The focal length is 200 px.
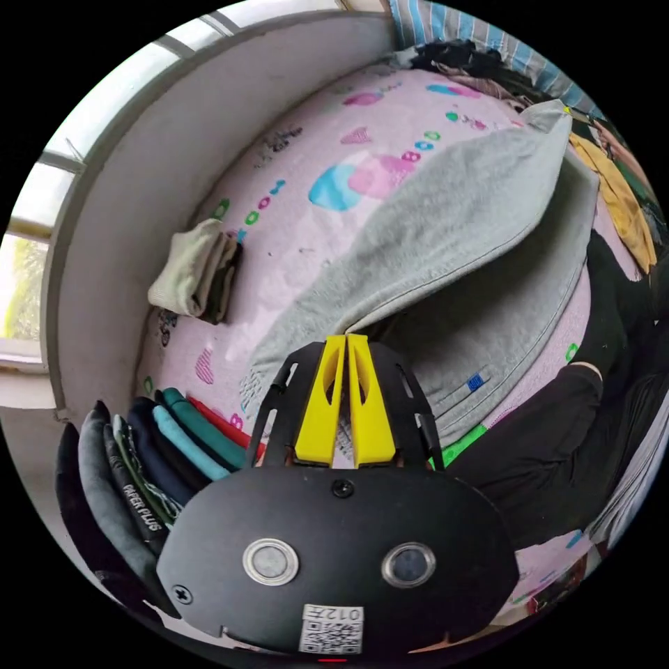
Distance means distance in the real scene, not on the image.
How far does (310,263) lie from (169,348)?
592 mm

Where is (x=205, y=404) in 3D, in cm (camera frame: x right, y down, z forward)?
(-37.5, 18.1, 46.4)

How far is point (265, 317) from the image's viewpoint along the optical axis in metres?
0.385

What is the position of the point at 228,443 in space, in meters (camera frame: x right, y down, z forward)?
(-0.234, 0.222, 0.350)

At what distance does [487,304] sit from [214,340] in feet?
1.980

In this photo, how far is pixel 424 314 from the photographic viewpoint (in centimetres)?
28.8

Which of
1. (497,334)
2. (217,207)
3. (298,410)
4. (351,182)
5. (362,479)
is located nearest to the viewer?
(362,479)

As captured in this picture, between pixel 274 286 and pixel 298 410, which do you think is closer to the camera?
pixel 298 410

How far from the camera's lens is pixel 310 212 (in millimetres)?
370

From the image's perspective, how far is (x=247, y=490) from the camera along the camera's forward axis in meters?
0.044

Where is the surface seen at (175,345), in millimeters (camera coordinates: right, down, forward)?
(-544, 15, 523)

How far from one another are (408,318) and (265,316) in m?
0.276

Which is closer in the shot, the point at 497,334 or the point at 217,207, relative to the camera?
the point at 497,334

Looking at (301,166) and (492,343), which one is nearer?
(492,343)

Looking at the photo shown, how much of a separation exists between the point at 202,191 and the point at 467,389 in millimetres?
957

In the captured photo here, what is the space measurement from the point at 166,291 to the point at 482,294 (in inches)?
24.74

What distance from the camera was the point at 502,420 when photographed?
24.5 cm

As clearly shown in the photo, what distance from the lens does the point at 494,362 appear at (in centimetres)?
25.3

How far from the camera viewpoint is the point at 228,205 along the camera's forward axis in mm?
472

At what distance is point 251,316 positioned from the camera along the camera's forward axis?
0.400m

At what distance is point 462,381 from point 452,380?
1.7 cm

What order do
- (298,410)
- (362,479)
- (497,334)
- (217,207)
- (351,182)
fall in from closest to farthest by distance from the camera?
(362,479) < (298,410) < (497,334) < (351,182) < (217,207)

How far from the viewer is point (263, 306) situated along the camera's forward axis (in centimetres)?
38.9
